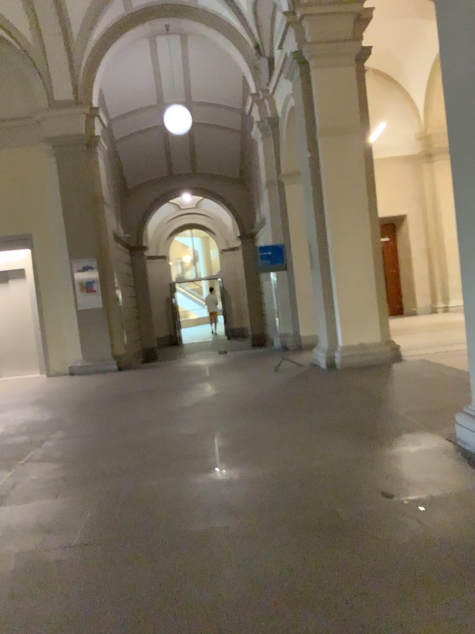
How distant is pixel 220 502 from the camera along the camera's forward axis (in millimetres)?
3027

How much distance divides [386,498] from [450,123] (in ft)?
7.46

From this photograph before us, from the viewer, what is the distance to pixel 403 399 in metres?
4.86

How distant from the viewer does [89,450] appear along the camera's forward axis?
4.34 metres

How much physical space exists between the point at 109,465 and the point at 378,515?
209cm

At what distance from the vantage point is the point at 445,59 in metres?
3.25

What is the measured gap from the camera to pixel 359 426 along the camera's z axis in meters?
4.22

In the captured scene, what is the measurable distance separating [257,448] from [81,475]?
1.28m

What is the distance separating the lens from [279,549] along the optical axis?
2408 millimetres

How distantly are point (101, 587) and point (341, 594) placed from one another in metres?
1.01

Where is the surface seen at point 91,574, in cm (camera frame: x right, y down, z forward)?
(-66, 116, 238)

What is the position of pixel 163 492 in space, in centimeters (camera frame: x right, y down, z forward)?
(-46, 109, 327)

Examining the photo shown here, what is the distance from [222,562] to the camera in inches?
92.7

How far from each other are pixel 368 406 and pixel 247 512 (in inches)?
88.3

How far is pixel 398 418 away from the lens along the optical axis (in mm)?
4273

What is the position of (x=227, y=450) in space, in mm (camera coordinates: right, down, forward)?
(-82, 1018, 3988)

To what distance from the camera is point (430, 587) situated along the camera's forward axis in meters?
2.02
